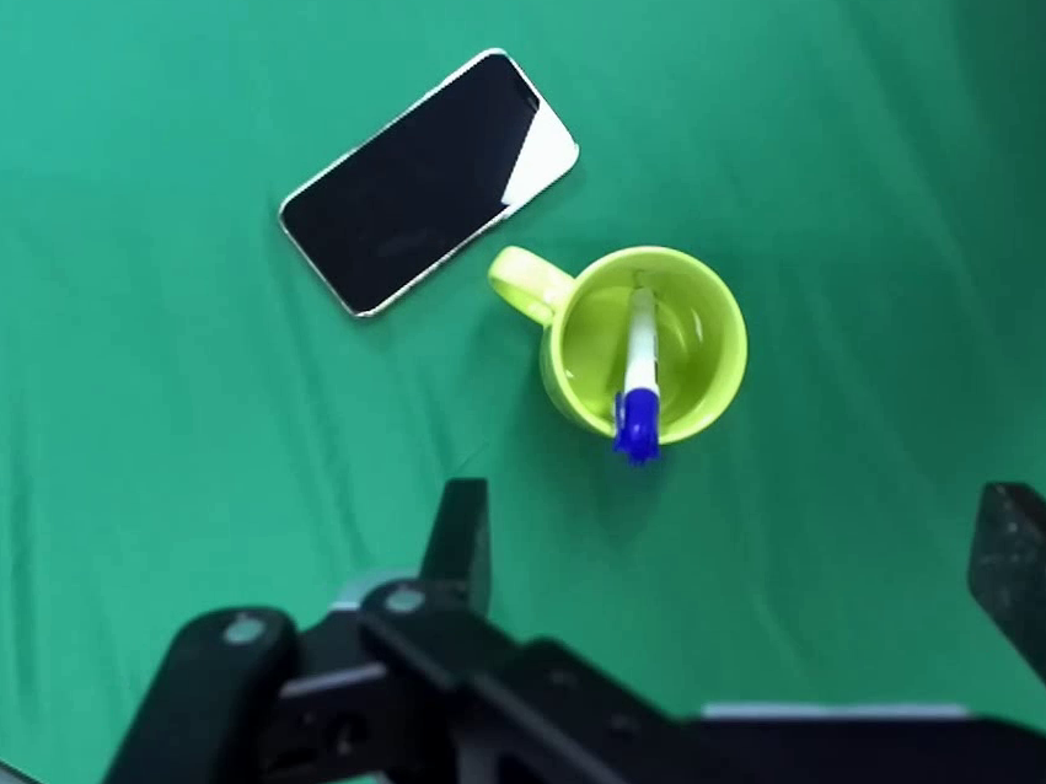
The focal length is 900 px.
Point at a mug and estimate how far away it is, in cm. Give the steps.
Location: (723, 355)
Endpoints: (542, 347), (747, 345)
Span in the image = √((747 - 542)² + (347 - 345)²) = 205 px
Real span ≈ 9.0 cm
Depth = focal length · real span / span in the image = 900 · 9.0 / 205 = 39.5 cm
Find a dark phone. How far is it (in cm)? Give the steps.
Location: (422, 183)
Endpoints: (314, 270), (543, 98)
Span in the image = √((543 - 314)² + (270 - 98)²) = 286 px
Real span ≈ 14.9 cm
Depth = focal length · real span / span in the image = 900 · 14.9 / 286 = 46.9 cm
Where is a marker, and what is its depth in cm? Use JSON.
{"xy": [640, 361], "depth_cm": 40.5}
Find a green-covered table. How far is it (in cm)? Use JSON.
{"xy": [146, 454], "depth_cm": 45.7}
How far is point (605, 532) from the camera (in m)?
0.481
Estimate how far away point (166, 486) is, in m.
0.458
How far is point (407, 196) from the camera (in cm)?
46.5
